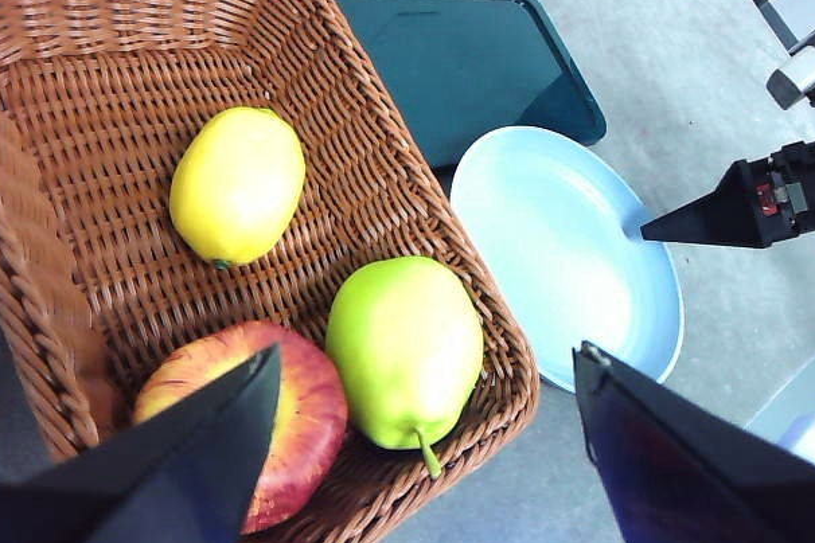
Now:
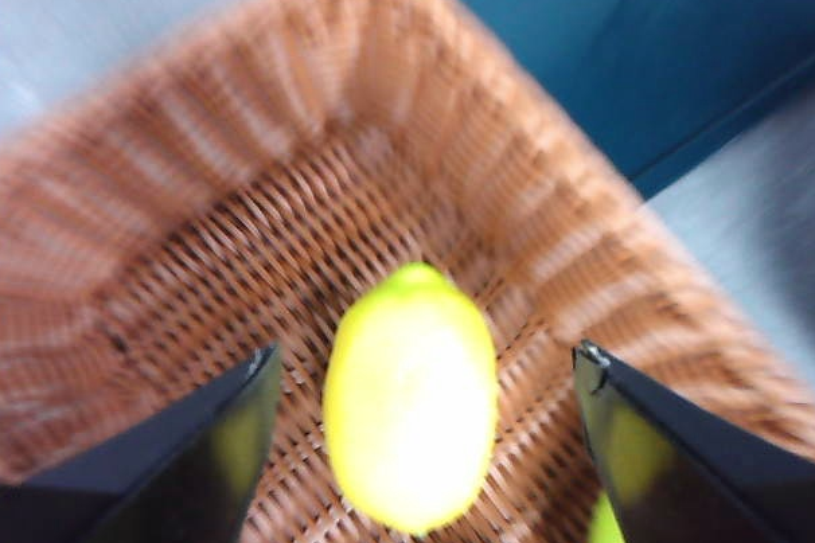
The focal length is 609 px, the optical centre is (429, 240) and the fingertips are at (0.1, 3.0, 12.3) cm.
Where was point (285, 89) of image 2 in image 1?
out of view
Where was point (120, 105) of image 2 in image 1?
out of view
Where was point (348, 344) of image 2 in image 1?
[210, 131]
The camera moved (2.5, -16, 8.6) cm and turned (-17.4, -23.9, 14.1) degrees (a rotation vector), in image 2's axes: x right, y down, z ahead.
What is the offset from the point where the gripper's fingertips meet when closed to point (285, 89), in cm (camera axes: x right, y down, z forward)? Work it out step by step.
Same point in image 1: out of view, so can't triangulate
Depth by eye ~ 23.8 cm
Right of the camera = (x - centre x) * depth / focal length = (285 - 429) * 23.8 / 609 = -5.6 cm
Down from the camera = (y - centre y) * depth / focal length = (89 - 240) * 23.8 / 609 = -5.9 cm
From the fingertips = (right, down, depth) - fingertips = (-5.6, -5.9, 23.8) - (0.1, 3.0, 12.3) = (-5.7, -8.9, 11.5) cm
Between the fingers? no
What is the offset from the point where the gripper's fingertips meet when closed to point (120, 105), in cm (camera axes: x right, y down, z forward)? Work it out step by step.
Same point in image 1: out of view, so can't triangulate
Depth by eye ~ 20.4 cm
Right of the camera = (x - centre x) * depth / focal length = (120 - 429) * 20.4 / 609 = -10.4 cm
Down from the camera = (y - centre y) * depth / focal length = (105 - 240) * 20.4 / 609 = -4.5 cm
From the fingertips = (right, down, depth) - fingertips = (-10.4, -4.5, 20.4) - (0.1, 3.0, 12.3) = (-10.5, -7.5, 8.1) cm
Between the fingers? no
